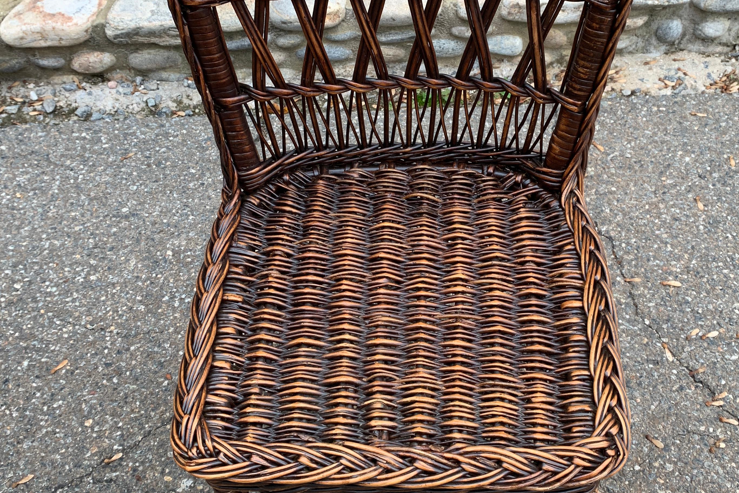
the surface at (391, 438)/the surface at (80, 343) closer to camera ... the surface at (391, 438)
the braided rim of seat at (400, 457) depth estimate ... 103 cm
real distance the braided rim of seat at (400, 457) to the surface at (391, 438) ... 3 cm
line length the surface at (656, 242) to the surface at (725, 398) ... 31 cm
